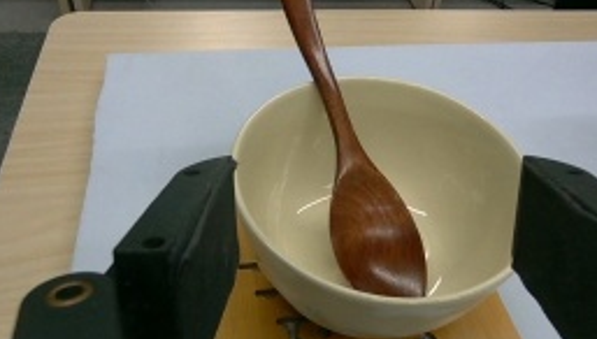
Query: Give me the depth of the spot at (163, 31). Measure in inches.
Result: 16.7 inches
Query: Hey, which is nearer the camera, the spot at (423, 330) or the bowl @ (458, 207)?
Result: The spot at (423, 330)
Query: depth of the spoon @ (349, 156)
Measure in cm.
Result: 22.5 centimetres
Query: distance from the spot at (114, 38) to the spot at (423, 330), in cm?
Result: 34.0 centimetres
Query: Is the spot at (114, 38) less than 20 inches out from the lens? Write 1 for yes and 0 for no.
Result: 1
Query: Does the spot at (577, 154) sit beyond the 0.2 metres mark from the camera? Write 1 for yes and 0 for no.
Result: 1
